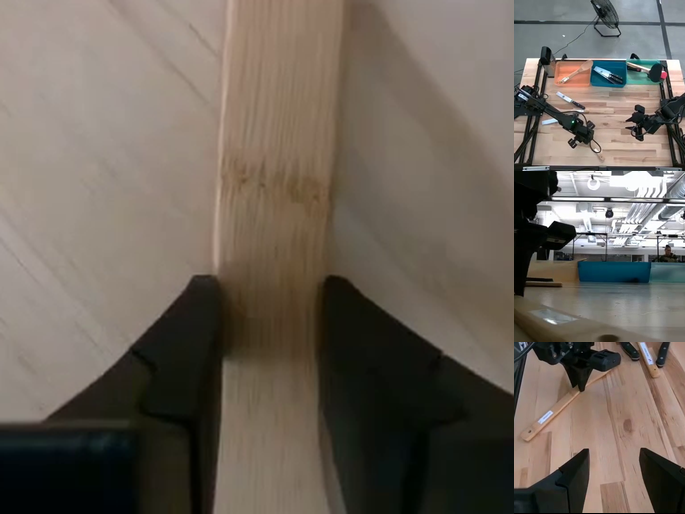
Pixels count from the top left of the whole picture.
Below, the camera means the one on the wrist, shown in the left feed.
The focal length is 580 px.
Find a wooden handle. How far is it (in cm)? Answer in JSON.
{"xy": [275, 157], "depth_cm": 9.9}
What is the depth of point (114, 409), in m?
0.061
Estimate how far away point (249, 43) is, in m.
0.099
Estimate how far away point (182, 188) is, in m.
0.103
